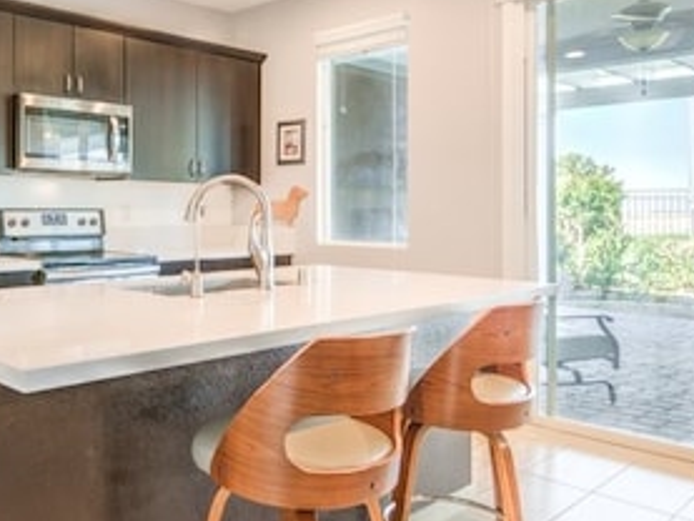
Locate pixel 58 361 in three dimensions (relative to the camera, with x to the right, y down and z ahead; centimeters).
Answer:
(-48, 17, 113)

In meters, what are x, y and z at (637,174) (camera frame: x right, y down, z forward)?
(1.36, -0.44, 3.93)

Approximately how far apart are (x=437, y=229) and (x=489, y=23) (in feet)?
3.86

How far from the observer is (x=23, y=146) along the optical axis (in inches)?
140

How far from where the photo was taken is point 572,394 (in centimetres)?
418

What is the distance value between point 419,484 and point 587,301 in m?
1.76

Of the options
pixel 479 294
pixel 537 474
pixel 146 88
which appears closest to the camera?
pixel 479 294

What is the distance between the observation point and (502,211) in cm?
413

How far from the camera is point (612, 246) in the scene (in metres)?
4.01

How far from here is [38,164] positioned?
3645 mm

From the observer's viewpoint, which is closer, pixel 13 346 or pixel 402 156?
pixel 13 346

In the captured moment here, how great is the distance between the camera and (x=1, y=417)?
1.36 meters

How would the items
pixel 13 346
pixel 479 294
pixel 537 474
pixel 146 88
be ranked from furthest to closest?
pixel 146 88 > pixel 537 474 > pixel 479 294 > pixel 13 346

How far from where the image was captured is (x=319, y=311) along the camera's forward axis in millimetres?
1858

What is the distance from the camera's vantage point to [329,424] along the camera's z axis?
71.1 inches

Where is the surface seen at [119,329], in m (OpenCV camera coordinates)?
(-0.49, 0.15, 1.46)

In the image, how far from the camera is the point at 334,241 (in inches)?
198

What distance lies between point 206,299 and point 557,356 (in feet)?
8.59

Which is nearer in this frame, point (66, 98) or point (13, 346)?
point (13, 346)

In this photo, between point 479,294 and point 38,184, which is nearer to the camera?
point 479,294

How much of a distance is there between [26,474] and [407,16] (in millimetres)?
3719

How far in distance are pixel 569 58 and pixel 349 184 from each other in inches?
61.1

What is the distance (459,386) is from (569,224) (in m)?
2.26
